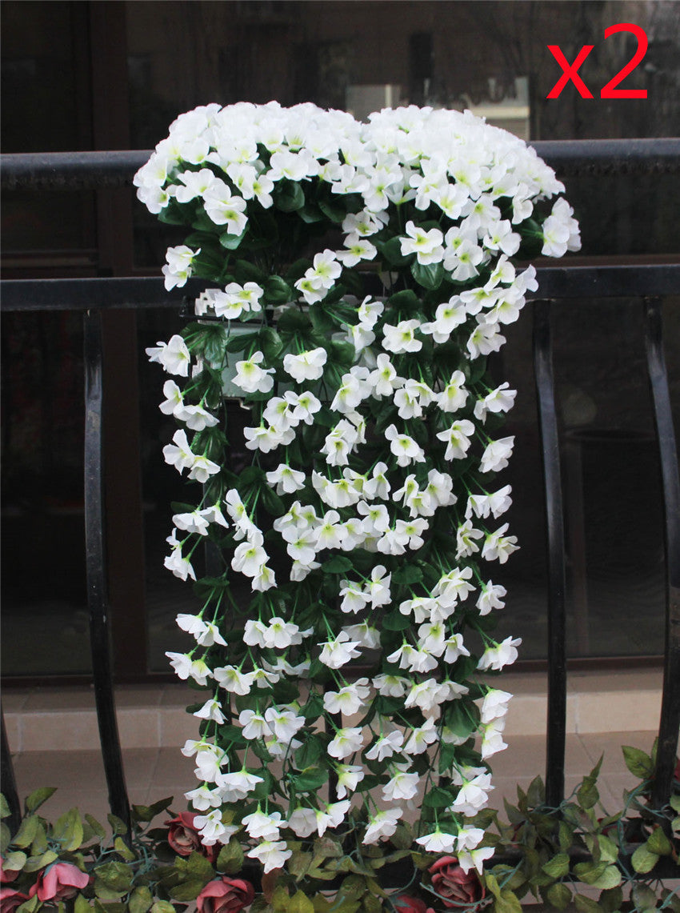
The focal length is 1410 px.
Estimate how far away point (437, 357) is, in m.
1.404
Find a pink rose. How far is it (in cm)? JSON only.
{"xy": [59, 882], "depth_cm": 148.5}
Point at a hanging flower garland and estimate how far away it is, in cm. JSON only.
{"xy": [349, 464], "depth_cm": 139.5}
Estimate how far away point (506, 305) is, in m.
1.377
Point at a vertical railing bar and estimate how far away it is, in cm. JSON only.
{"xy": [102, 574], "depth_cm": 151.2}
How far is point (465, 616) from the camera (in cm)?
147.5
